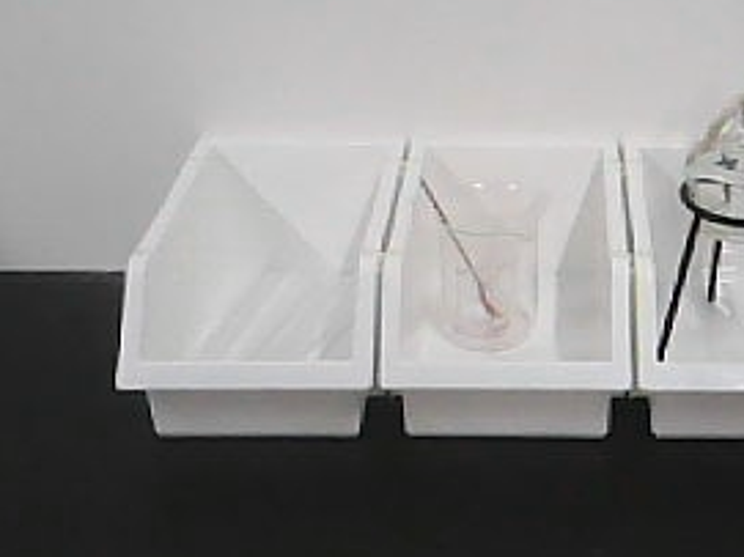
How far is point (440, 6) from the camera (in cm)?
96.8
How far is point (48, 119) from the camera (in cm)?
100.1
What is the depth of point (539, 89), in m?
0.995
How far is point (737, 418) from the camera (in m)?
0.846
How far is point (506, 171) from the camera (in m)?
1.004
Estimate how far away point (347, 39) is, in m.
0.980
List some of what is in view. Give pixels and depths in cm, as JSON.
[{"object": "glass beaker in bin", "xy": [487, 223], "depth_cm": 101.5}]
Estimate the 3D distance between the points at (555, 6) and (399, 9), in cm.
11.1
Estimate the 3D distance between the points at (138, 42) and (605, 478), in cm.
45.4
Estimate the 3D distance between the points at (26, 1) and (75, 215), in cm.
17.0
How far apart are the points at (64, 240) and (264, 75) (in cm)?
21.4
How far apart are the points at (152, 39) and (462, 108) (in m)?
0.229
